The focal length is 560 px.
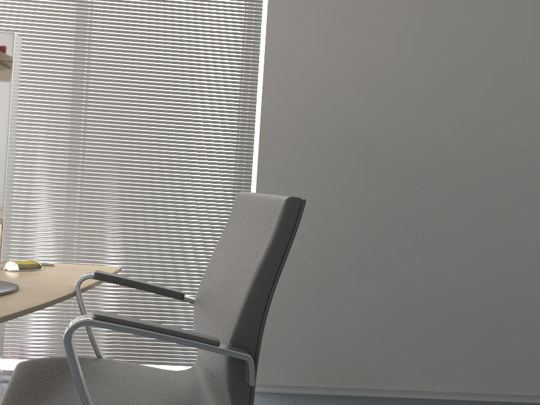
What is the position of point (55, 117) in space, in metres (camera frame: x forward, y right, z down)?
(2.95, -1.12, -0.44)

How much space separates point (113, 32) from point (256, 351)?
7.30 ft

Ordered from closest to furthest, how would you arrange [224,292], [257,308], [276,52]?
[257,308], [224,292], [276,52]

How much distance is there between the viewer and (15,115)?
2082 mm

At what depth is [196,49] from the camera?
2.98m

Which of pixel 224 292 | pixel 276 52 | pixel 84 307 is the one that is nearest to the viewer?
pixel 224 292

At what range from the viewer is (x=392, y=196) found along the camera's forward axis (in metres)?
2.99

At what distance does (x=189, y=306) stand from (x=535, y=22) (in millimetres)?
2411

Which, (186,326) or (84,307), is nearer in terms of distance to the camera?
(84,307)

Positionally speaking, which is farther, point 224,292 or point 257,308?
point 224,292

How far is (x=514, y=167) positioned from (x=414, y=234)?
656 mm

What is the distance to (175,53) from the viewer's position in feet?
9.76

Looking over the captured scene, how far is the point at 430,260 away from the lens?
3010 mm

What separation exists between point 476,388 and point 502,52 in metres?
1.82

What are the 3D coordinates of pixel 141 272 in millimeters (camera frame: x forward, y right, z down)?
(2991, -683, 372)

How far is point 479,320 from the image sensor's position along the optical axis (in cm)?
304

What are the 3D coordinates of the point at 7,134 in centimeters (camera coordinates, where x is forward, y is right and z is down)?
(203, -95, -25)

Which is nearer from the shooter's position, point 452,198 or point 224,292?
point 224,292

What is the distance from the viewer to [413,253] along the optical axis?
3.00 meters

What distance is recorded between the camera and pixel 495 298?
304 centimetres

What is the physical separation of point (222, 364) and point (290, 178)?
1.74 metres

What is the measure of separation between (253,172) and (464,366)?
1.55 m

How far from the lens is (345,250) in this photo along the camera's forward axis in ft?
9.78
